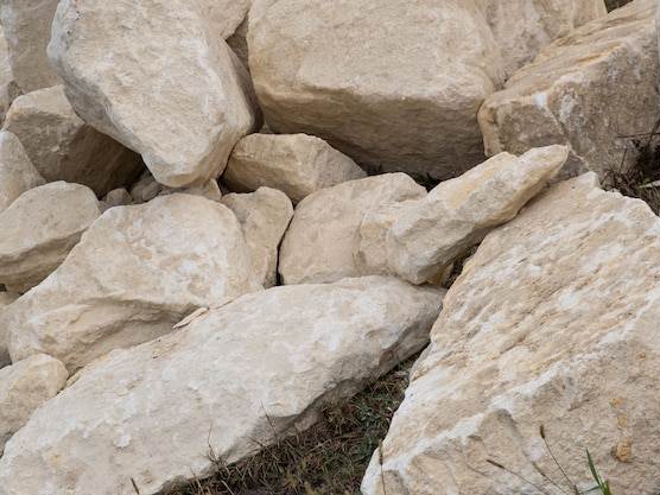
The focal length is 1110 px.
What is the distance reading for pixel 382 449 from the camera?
3.08 metres

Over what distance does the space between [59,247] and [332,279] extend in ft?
3.82

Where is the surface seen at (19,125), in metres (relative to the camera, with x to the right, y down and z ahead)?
(-1.41, -0.56, 5.02)

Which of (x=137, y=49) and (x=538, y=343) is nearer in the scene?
(x=538, y=343)

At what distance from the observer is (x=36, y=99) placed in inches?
200

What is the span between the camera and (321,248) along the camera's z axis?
14.7ft

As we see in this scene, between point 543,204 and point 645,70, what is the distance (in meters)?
0.97

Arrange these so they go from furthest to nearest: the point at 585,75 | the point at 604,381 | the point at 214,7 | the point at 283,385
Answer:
the point at 214,7 > the point at 585,75 > the point at 283,385 > the point at 604,381

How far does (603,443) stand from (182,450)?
146 centimetres

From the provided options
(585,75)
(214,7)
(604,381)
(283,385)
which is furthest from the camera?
(214,7)

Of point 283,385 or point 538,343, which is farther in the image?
point 283,385

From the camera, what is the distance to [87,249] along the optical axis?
425 centimetres

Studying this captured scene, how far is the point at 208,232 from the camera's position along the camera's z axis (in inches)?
170

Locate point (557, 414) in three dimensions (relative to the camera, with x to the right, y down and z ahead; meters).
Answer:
(0.56, 0.41, 2.72)

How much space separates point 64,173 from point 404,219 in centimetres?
194

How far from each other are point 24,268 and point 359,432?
5.63ft

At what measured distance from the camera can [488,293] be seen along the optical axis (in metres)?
3.49

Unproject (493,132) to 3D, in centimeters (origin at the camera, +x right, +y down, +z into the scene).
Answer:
(66, -46, 445)

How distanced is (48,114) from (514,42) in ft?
7.02

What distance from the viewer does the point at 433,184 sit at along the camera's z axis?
4.98 m

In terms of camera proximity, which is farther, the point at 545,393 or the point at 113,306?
the point at 113,306

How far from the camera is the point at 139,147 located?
4.18 m

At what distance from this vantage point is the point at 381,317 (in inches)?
150
